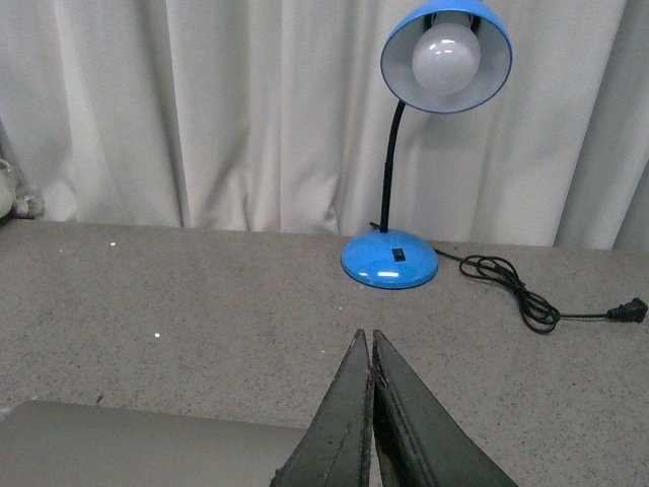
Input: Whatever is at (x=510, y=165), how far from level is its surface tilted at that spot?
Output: Approx. 90 deg
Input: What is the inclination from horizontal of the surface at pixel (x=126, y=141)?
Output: Approx. 87 deg
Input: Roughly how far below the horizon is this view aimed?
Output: Approx. 30 deg
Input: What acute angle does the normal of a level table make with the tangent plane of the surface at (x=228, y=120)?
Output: Approx. 7 deg
